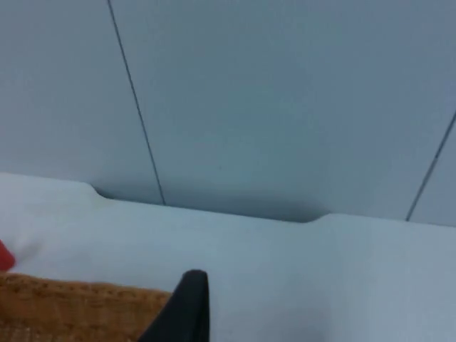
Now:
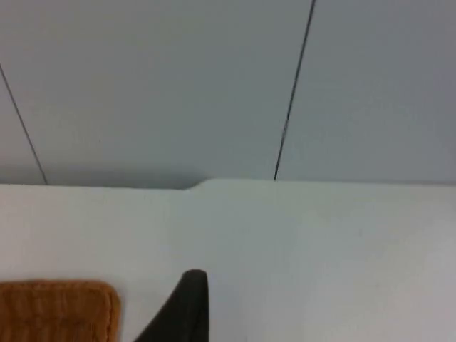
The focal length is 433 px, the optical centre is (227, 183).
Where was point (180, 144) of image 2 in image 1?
[305, 176]
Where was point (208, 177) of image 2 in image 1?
[330, 210]
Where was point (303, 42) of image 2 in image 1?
out of view
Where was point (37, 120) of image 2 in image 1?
[163, 142]
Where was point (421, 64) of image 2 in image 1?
out of view
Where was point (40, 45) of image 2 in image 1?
[177, 72]
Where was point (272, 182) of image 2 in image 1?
[405, 225]
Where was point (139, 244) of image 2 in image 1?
[253, 280]
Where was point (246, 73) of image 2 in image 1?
[398, 109]
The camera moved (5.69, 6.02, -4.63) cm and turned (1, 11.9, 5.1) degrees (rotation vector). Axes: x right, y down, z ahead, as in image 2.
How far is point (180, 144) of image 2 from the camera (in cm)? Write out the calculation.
Match in image 1: (305, 176)
Lens distortion: small
Corrected for the turn = (305, 176) rotated by (-1, -11.9, -5.1) degrees = (214, 181)
Parallax in y = 181 - 144 = 37 px
Pixels from centre = 181 - 183 = -2 px
Depth = (focal length * move down - pixels from centre * move ahead) / parallax = (433 * 6.02 - (-2) * (-4.63)) / 37 = (2606.66 - 9.26) / 37 = 2597.4 / 37 = 70.2 cm
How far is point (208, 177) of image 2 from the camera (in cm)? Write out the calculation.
Match in image 1: (330, 210)
Lens distortion: small
Corrected for the turn = (330, 210) rotated by (-1, -11.9, -5.1) degrees = (241, 212)
Parallax in y = 212 - 177 = 35 px
Pixels from centre = 212 - 183 = 29 px
Depth = (focal length * move down - pixels from centre * move ahead) / parallax = (433 * 6.02 - 29 * (-4.63)) / 35 = (2606.66 - (-134.27)) / 35 = 2740.93 / 35 = 78.3 cm
